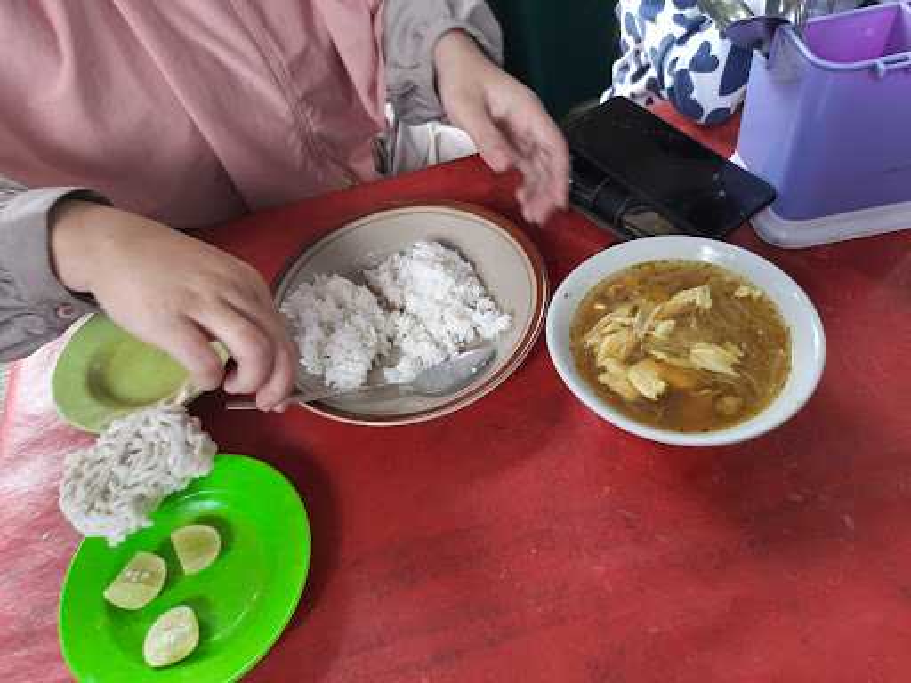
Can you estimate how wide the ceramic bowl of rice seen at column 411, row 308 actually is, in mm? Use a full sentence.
The ceramic bowl of rice seen at column 411, row 308 has a width of 180 mm.

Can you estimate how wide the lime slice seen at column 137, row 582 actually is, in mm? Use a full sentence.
The lime slice seen at column 137, row 582 has a width of 25 mm.

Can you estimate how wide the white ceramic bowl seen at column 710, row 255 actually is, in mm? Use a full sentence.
The white ceramic bowl seen at column 710, row 255 has a width of 169 mm.

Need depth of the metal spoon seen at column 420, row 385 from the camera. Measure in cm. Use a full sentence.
The metal spoon seen at column 420, row 385 appears at a camera distance of 62.8 cm.

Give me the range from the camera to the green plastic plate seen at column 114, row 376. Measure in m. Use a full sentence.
The green plastic plate seen at column 114, row 376 has a depth from the camera of 0.662 m.

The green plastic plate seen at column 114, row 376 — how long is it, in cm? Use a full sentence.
The overall length of the green plastic plate seen at column 114, row 376 works out to 12.1 cm.

